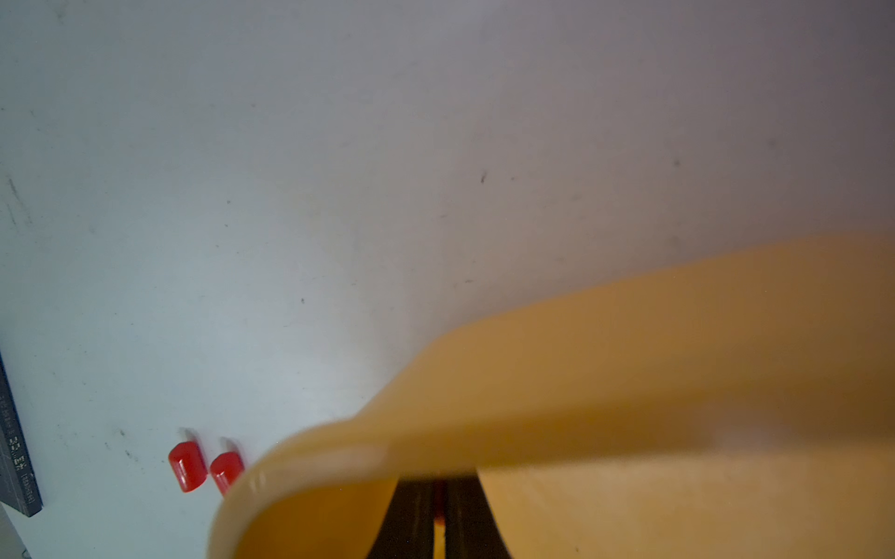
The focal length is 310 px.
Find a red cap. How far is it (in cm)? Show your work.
Pixel: (188, 464)
Opposite edges: (179, 443), (198, 486)
Apparent span = sqrt((198 - 179)^2 + (486 - 443)^2) = 47 px
Physical span: about 2.4 cm
Depth = focal length * physical span / apparent span = 310 * 2.4 / 47 = 15.8 cm
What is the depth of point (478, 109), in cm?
8.0
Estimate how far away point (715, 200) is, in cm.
6.9
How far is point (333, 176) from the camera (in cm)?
9.9
